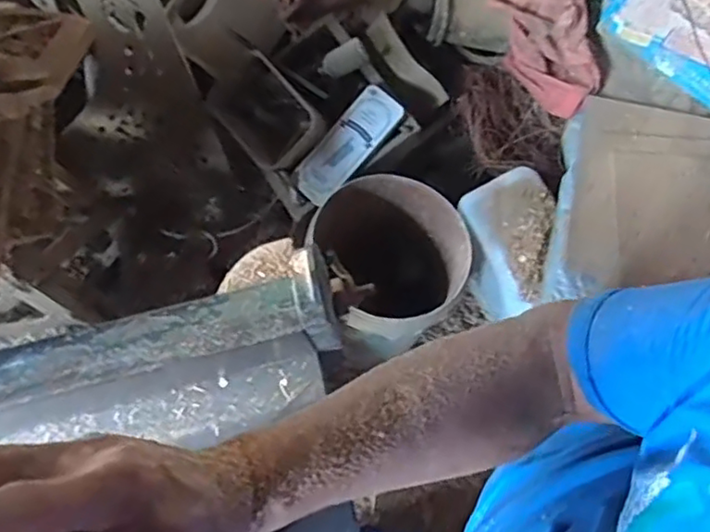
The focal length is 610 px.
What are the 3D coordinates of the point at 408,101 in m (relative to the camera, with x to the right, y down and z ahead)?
(0.119, -0.366, 1.319)

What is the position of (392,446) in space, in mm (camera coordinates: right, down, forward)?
(22, 102, 361)

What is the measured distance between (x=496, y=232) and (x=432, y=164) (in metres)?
0.26

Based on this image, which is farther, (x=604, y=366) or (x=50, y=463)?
(x=604, y=366)

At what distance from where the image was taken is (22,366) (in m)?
0.58

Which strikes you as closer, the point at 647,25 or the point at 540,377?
the point at 540,377

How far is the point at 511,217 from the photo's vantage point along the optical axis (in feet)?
3.74

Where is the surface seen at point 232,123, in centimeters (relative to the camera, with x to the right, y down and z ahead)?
(-26.0, -30.8, 130.3)

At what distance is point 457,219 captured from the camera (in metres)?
1.19

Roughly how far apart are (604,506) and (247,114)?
1.09 meters

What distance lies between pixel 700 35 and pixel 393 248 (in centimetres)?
69.7

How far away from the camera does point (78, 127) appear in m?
1.32

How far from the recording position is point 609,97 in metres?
1.12

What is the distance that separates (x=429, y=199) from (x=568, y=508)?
87.9 cm

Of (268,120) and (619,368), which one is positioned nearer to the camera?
(619,368)

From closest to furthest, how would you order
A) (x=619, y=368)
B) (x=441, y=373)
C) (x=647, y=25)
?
(x=619, y=368) < (x=441, y=373) < (x=647, y=25)

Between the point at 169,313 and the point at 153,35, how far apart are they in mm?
757

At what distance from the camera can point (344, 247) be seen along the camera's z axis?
3.828ft

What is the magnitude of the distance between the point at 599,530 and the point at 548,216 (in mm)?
889

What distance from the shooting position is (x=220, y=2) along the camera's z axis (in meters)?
1.37

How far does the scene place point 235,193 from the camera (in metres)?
1.53

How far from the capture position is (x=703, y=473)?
0.25 m

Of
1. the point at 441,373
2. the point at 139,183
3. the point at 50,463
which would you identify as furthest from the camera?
the point at 139,183
